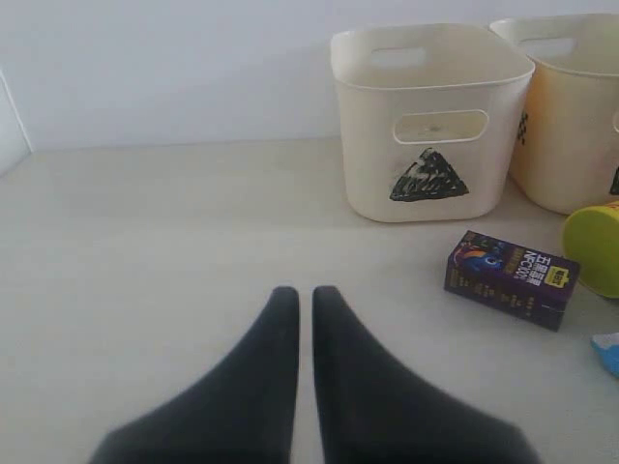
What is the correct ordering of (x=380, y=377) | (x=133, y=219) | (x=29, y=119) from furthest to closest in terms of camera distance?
(x=29, y=119) > (x=133, y=219) > (x=380, y=377)

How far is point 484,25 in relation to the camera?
1.996ft

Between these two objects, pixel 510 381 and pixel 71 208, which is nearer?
pixel 510 381

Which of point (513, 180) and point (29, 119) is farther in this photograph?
point (29, 119)

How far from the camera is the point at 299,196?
554mm

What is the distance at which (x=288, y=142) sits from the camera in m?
0.694

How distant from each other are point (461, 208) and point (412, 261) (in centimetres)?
8.2

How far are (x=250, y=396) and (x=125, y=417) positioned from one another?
299 mm

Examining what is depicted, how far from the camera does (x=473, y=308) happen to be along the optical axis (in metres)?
0.378

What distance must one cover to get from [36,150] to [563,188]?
28.28 inches

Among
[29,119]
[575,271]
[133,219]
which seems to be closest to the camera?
[575,271]

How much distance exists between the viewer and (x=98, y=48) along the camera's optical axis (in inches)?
25.43

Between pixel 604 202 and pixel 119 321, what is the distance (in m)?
0.456

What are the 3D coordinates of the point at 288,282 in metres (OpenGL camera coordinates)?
(-0.017, -0.065, -0.424)

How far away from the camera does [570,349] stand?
338mm

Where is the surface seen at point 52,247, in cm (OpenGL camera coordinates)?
(-26.5, -3.9, -50.1)

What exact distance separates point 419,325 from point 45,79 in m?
0.610

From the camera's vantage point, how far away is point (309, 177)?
59.4 centimetres

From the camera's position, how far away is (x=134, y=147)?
0.720 metres

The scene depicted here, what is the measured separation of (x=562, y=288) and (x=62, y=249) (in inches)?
18.18

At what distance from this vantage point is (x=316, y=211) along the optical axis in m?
0.524

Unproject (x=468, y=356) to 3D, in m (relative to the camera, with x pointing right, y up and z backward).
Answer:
(0.114, -0.103, -0.340)

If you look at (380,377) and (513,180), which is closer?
(380,377)
